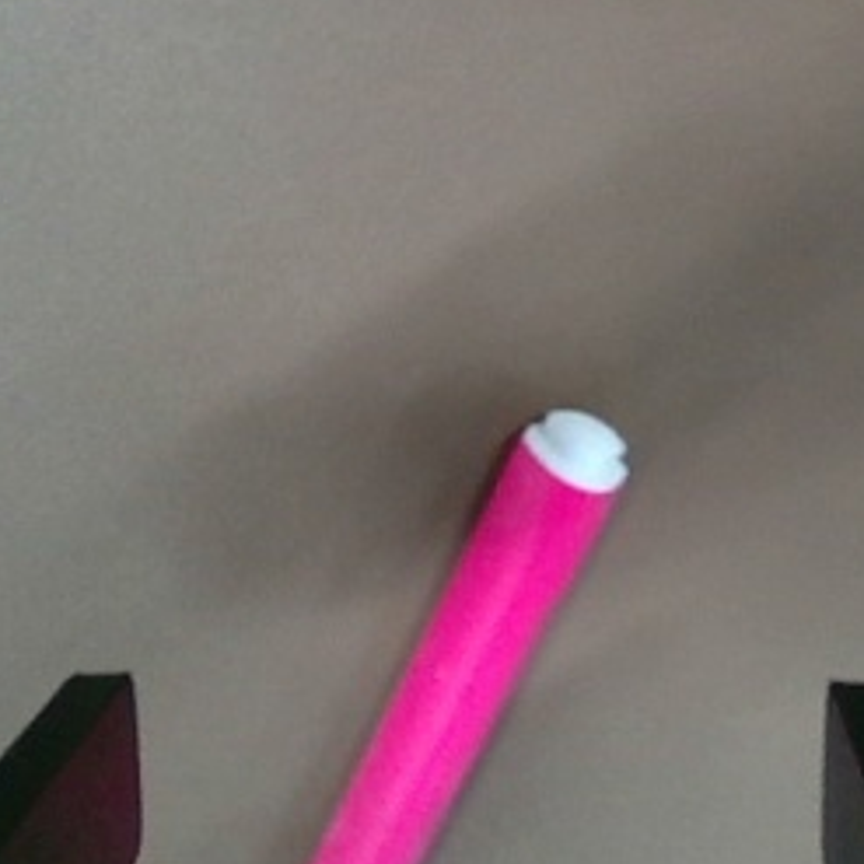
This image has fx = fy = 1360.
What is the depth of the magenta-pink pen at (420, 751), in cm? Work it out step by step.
Actual size ≈ 1.6 cm
Opposite edges: (375, 729), (469, 775)
Apparent size = sqrt((469 - 375)^2 + (775 - 729)^2) = 105 px
Distance from the camera = focal length * actual size / apparent size = 1360 * 1.6 / 105 = 20.7 cm
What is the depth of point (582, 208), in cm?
18.8
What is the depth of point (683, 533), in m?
0.20
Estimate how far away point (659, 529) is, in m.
0.20
